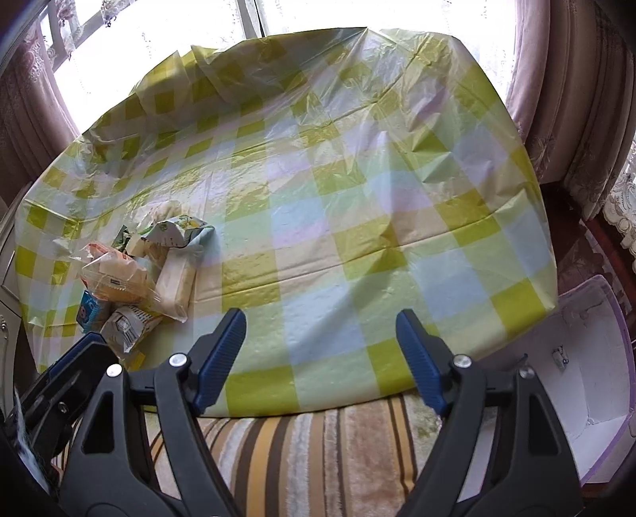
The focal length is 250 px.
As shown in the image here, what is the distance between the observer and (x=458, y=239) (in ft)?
0.67

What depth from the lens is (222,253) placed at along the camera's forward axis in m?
0.24

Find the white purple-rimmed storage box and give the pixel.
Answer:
[588,382]

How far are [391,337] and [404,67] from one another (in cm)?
36.6

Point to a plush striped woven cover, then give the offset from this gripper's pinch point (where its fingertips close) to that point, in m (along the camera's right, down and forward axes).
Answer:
(318, 449), offset (-0.003, 0.081, -0.023)

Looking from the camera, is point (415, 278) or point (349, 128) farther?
point (349, 128)

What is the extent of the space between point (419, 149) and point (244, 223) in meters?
0.23

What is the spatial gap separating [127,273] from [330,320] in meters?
0.18

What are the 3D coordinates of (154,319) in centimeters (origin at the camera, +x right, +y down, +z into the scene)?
(-16.2, 6.9, 18.9)

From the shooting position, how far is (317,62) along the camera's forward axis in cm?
42.0

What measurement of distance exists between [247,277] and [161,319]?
0.339ft

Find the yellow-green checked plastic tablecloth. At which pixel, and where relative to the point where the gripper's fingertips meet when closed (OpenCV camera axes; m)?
(337,207), offset (0.015, -0.078, 0.120)

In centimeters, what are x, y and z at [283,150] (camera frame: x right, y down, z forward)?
(-5.6, -14.4, 33.7)

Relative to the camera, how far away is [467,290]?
176mm

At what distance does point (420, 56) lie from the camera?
0.816 feet

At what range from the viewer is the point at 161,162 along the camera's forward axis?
41.6 centimetres

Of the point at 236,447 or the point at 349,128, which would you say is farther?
the point at 349,128

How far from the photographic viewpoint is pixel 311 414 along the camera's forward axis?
0.14m

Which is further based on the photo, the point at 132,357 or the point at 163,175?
the point at 163,175

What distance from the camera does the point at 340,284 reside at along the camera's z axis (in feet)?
0.65
